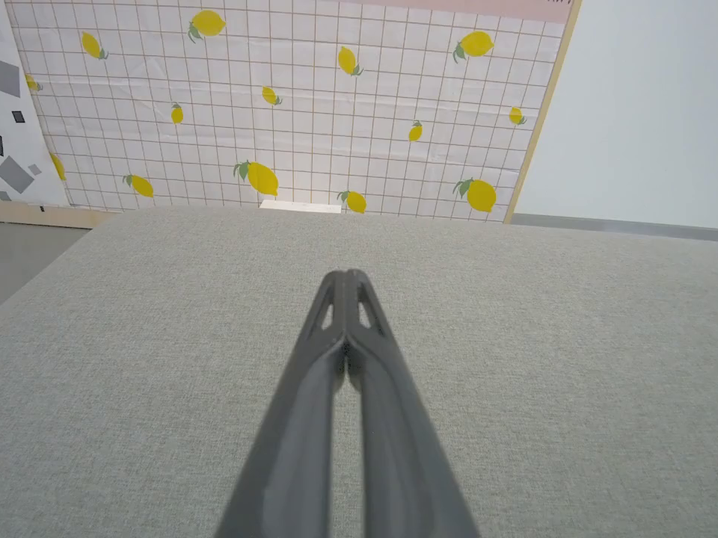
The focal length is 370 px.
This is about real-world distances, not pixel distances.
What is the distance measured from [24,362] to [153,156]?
2.711 feet

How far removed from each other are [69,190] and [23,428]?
103.7 centimetres

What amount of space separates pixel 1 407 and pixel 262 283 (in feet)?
0.683

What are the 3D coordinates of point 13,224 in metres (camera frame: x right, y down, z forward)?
(-1.083, -0.138, 1.039)

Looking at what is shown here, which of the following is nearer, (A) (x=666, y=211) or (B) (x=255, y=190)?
(B) (x=255, y=190)

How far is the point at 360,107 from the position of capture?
0.876 metres

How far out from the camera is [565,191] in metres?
1.202

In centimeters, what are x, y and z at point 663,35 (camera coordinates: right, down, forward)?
(79.7, -61.2, 95.2)

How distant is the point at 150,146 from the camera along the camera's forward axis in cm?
91.5

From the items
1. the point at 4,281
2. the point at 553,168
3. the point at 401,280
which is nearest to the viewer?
the point at 401,280

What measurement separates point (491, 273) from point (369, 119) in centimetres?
64.0

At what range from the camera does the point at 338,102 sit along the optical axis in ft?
2.850

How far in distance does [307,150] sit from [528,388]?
0.810 m

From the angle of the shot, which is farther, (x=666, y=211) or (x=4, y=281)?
(x=666, y=211)

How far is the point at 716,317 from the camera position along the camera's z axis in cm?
36.0

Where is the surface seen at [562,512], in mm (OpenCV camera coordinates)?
(112, 134, 208)

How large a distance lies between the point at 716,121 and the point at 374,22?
106.4 centimetres

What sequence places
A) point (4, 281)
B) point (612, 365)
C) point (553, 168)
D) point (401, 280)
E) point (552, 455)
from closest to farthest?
1. point (552, 455)
2. point (612, 365)
3. point (401, 280)
4. point (4, 281)
5. point (553, 168)

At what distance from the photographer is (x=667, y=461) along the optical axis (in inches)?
9.25

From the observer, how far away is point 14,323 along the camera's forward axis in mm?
290

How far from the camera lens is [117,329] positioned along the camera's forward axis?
0.288 metres

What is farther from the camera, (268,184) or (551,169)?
(551,169)

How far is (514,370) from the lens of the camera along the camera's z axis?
0.283 m
